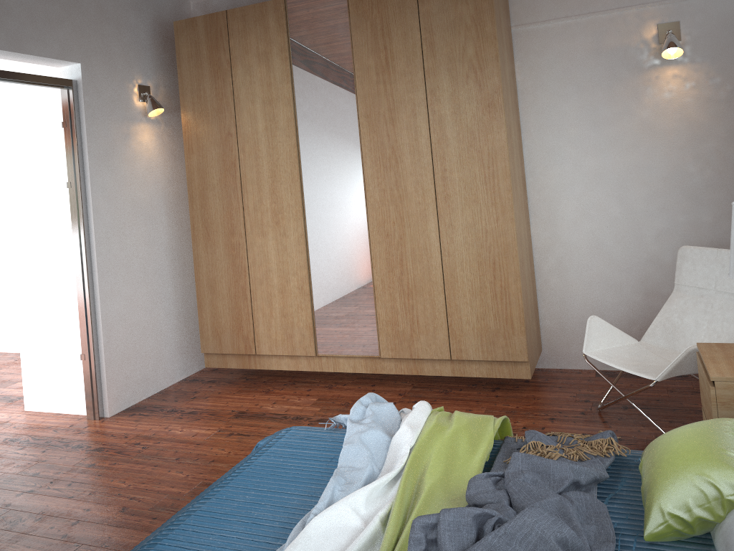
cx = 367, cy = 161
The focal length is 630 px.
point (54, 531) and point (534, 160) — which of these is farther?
point (534, 160)

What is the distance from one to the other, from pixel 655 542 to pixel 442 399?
2.05 metres

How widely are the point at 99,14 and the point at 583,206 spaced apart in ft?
10.9

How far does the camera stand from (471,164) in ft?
11.7

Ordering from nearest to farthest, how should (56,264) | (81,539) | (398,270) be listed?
(81,539) < (398,270) < (56,264)

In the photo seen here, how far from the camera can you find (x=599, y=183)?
3.87m

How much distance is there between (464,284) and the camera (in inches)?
141

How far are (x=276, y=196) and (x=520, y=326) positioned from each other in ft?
5.56

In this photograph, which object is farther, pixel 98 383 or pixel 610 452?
pixel 98 383

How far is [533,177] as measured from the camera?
4.02 m

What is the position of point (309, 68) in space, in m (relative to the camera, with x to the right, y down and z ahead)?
(-0.37, -0.59, 3.96)

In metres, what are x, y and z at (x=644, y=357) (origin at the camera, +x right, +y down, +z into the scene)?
(1.41, 0.99, 3.17)

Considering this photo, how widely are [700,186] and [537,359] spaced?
1403 millimetres

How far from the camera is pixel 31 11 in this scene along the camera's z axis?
11.8 ft

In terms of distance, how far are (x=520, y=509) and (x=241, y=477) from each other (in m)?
1.07

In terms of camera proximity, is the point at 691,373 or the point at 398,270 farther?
the point at 398,270

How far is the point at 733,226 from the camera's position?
7.69ft

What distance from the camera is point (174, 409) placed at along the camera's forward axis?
3877 millimetres

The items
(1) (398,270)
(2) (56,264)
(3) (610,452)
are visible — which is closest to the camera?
(3) (610,452)

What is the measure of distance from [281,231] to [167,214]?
99 centimetres

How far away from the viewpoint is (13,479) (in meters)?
3.08

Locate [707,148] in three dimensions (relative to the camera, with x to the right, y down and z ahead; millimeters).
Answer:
(1985, -80, 3650)

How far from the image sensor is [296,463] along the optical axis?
230cm
